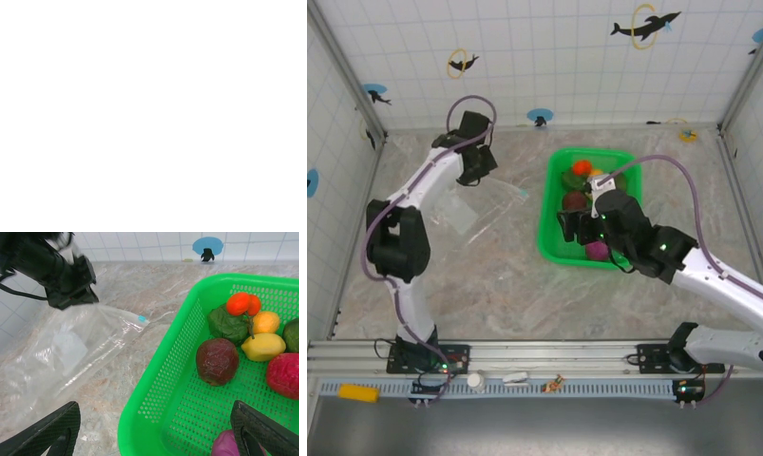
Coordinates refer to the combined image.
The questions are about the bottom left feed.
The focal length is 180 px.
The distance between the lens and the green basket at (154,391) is 0.294 m.
